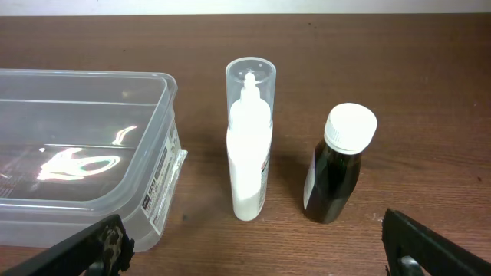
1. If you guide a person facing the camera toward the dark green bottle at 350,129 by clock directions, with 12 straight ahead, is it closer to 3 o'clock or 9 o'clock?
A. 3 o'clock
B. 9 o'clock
B. 9 o'clock
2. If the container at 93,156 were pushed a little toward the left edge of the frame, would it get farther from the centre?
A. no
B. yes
B. yes
